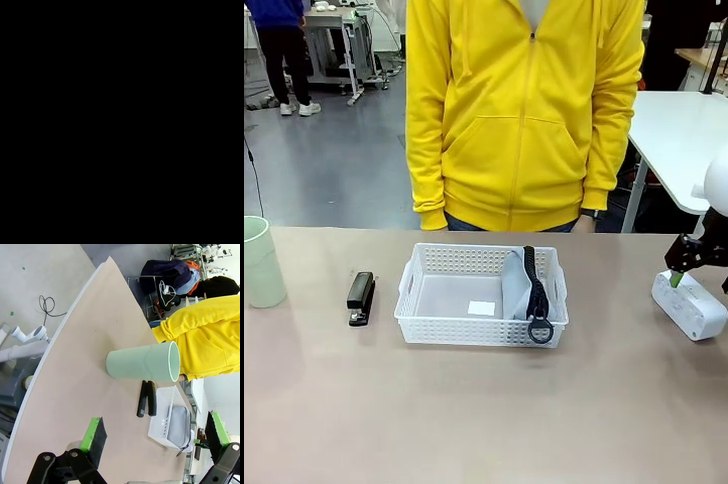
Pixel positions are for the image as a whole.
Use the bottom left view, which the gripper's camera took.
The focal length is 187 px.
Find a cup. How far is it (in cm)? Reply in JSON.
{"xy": [141, 361], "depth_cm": 39.3}
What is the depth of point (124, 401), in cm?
51.6
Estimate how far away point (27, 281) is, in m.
1.016
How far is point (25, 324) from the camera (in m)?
1.032
